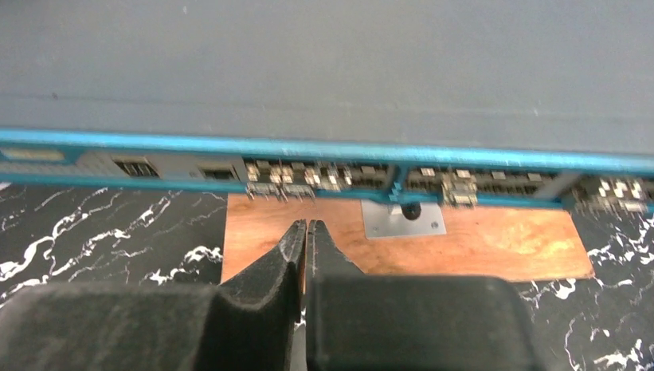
(1) Along the viewing direction, how far away is the spot at pixel (468,178) (centimetres)? Round it. Format: JSON
Solution: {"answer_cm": 13}
(2) How far is the spot at pixel (166,160) from me, looking through this camera (centimetres)? Round it. Format: JSON
Solution: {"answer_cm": 14}
(3) the depth at the spot at pixel (546,27) (centimetres)? Round it. Format: JSON
Solution: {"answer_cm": 15}
(4) distance from camera to the spot at pixel (435,35) (centimetres)? Round it. Format: JSON
Solution: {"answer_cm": 15}
(5) Estimate how far the spot at pixel (435,35) lies from the spot at pixel (546,27) in the physical scene. Answer in centimetres. Round it. Format: JSON
Solution: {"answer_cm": 5}
(6) Pick the nearer of the spot at pixel (633,92) and the spot at pixel (75,212). Format: JSON
Solution: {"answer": "spot at pixel (633,92)"}
(7) If I'm looking through this camera, how far away is the spot at pixel (438,58) (centimetres)? Round it. Format: JSON
Solution: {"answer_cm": 14}
